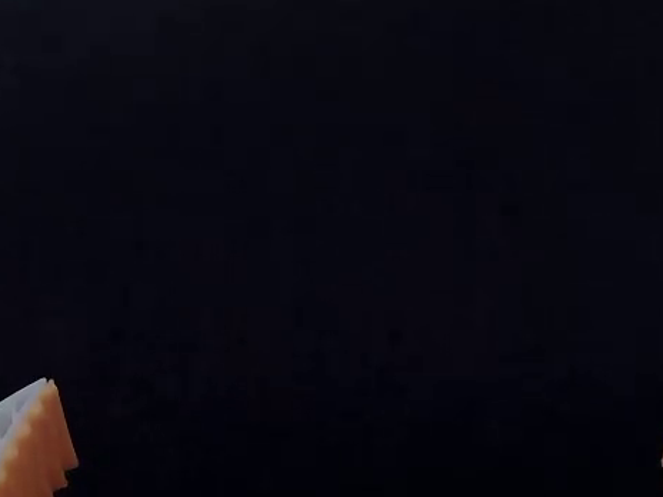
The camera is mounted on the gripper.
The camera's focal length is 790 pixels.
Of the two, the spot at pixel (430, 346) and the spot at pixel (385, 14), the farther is the spot at pixel (385, 14).
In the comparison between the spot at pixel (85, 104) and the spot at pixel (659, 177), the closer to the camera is the spot at pixel (659, 177).
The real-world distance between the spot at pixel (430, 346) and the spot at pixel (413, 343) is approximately 0.005 m.
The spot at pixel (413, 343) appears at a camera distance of 0.242 m.
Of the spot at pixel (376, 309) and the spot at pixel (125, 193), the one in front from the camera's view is the spot at pixel (376, 309).
